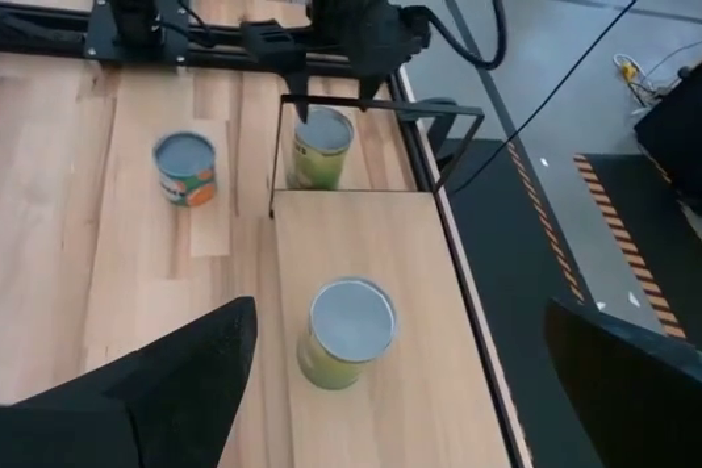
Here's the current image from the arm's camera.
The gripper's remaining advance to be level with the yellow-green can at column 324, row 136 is 389mm.
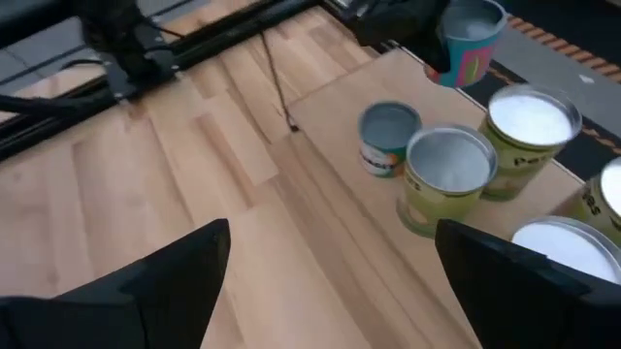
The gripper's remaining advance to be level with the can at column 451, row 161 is 146mm.
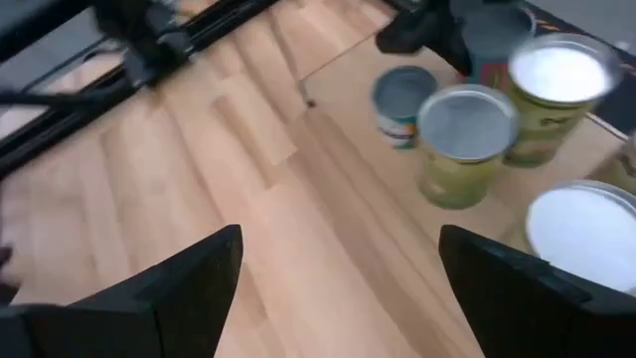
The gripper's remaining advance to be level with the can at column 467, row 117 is 150mm.
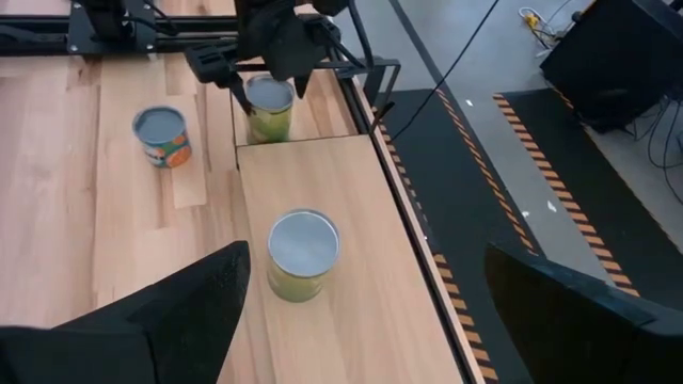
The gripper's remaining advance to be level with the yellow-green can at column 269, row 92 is 392mm.
